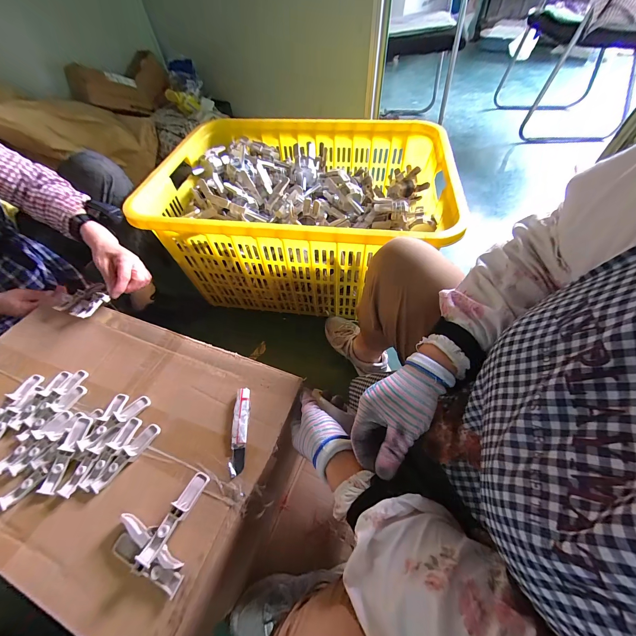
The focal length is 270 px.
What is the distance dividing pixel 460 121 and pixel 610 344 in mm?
2207

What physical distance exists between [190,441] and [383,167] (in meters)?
0.990

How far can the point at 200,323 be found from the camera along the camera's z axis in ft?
3.175

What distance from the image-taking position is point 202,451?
0.390m

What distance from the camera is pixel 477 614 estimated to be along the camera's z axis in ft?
0.618

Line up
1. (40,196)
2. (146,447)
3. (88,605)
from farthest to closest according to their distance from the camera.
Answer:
(40,196) > (146,447) > (88,605)

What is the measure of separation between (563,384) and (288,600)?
0.569 m

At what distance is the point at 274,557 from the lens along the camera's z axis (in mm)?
546

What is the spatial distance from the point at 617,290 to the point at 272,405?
1.287ft

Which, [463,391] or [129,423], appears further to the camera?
[129,423]

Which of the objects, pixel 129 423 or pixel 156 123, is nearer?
pixel 129 423

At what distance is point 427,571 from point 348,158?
3.542ft

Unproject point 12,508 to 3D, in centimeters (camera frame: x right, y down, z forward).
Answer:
(-40.6, 25.4, 35.8)

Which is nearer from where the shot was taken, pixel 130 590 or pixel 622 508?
pixel 622 508

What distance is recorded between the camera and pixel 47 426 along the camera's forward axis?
0.416 meters

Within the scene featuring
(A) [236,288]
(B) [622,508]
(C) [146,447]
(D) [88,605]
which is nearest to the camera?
(B) [622,508]

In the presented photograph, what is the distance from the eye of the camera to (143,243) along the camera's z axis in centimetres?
77.5

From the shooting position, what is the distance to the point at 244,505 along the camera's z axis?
0.351 meters

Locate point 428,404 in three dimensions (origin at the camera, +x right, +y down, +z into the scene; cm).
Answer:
(12.0, 9.4, 29.4)

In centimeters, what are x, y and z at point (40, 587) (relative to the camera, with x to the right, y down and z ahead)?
(-31.5, 30.6, 30.6)

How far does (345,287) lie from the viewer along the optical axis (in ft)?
2.448

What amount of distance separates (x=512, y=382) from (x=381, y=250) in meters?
0.274

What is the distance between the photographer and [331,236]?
1.843 feet
